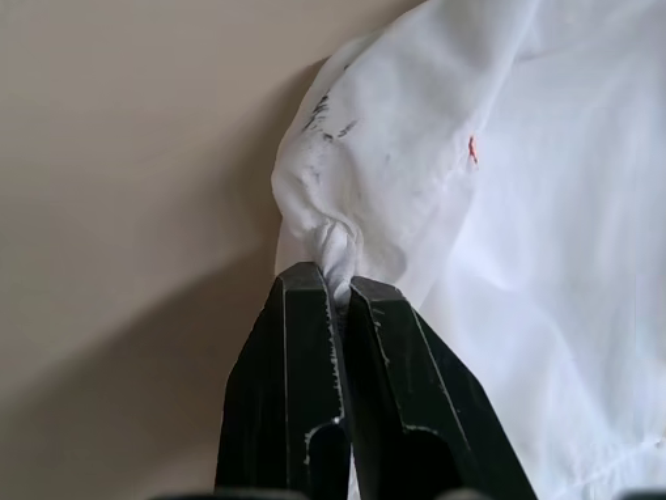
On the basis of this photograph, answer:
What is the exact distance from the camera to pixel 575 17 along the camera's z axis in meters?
0.17

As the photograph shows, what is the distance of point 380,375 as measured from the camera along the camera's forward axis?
0.07 m

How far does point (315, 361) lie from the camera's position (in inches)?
2.58

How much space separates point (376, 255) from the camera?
10.9 cm

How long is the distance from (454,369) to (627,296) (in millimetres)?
169

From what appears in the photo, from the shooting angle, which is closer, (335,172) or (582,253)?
(335,172)

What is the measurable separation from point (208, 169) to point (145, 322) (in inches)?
1.45

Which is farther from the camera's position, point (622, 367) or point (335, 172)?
point (622, 367)

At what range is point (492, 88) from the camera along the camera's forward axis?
0.419 ft

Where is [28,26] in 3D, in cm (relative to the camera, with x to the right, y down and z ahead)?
(-5.9, -4.4, 9.6)

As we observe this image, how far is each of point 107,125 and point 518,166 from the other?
12.3 centimetres

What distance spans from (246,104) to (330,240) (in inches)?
1.66

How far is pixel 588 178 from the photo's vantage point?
19.0 cm

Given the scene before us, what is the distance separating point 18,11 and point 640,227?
21.5 centimetres

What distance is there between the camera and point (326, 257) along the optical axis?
0.10 m

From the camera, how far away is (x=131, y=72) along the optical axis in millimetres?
107

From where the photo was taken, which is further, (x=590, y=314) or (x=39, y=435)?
(x=590, y=314)

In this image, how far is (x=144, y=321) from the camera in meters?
0.11

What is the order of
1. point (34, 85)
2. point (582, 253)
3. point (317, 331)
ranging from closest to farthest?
1. point (317, 331)
2. point (34, 85)
3. point (582, 253)

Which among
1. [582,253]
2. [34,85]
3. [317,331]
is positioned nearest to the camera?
[317,331]

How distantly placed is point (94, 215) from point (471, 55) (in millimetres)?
93

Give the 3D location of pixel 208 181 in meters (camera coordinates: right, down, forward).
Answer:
(-0.028, -0.016, 0.116)

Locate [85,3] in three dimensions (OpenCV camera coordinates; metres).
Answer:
(-0.051, -0.051, 0.102)
